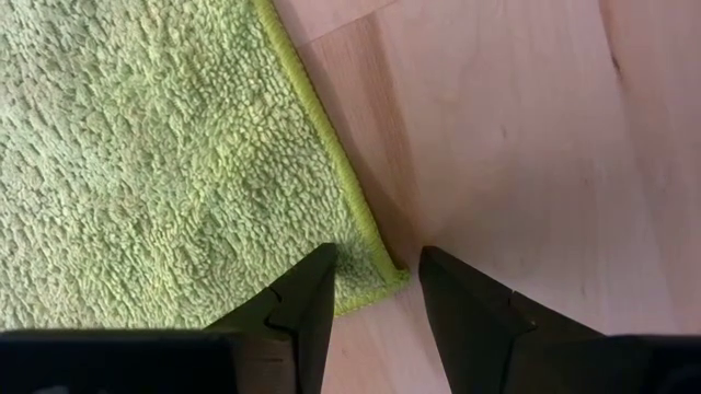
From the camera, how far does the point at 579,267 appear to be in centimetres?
9.6

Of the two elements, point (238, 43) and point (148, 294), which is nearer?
point (238, 43)

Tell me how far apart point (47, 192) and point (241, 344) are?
0.115 metres

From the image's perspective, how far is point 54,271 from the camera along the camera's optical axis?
120 millimetres

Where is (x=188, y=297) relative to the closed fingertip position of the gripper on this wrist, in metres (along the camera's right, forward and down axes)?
(-0.064, 0.006, 0.013)

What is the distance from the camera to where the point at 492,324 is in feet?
0.215

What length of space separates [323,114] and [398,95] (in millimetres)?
20

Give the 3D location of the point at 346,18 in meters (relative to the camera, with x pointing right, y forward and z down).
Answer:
(-0.002, 0.087, -0.045)

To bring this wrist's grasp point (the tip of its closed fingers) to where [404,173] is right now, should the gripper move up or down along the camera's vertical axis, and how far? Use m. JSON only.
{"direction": "up", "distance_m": 0.026}

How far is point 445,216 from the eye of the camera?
3.86 inches

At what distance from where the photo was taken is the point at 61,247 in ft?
0.383

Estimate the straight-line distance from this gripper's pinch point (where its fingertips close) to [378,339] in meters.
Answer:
0.025

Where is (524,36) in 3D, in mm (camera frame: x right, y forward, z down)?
(40, 83, -39)

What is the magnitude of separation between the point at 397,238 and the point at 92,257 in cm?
10.0

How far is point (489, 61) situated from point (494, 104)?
10mm

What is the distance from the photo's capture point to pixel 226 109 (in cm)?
9.6

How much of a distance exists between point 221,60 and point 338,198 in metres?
0.048

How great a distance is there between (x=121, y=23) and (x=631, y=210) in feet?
0.464

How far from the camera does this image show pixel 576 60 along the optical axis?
0.082m

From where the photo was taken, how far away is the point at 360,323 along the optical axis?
4.38 inches

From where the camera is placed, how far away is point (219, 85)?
95 mm

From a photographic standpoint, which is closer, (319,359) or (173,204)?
(319,359)

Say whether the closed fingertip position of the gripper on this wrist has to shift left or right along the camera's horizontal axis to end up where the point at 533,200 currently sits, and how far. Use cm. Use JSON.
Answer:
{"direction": "right", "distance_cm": 3.8}

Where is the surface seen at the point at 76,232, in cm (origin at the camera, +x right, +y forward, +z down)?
(-9.0, 11.4, 1.1)

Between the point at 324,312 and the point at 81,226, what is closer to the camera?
the point at 324,312
